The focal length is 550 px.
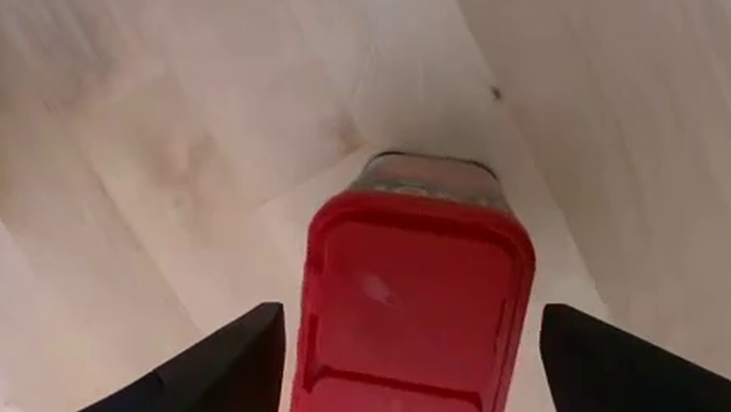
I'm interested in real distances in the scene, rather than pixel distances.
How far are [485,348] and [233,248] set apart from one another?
0.118 m

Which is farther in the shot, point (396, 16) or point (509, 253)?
point (396, 16)

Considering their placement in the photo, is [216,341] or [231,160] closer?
[216,341]

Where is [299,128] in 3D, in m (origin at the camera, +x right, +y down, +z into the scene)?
(-0.023, -0.027, 0.191)

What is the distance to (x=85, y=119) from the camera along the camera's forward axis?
20.1 centimetres

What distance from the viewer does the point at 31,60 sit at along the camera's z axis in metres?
0.199

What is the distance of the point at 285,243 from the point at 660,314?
134 mm

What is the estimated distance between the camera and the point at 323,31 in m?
0.183

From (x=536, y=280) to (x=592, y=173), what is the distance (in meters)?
0.041

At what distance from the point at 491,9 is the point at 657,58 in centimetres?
5.3

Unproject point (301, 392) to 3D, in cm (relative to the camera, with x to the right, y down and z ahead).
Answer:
(-1.4, 4.2, 12.1)

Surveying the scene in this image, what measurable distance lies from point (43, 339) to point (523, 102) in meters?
0.209

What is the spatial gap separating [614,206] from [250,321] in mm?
138

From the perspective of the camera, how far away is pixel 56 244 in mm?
213

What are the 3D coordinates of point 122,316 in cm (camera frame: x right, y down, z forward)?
(-9.6, 4.4, 21.6)

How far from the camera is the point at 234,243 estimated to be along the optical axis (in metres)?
0.203

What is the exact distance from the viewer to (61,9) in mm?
193

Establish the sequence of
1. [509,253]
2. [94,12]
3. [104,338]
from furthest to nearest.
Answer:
[104,338]
[94,12]
[509,253]

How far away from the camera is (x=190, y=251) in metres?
0.206

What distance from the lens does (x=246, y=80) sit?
0.621 feet

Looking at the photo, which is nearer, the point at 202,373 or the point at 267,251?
the point at 202,373

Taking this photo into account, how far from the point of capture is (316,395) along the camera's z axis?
0.120 metres

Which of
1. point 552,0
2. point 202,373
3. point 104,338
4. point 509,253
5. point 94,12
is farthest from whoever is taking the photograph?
point 104,338
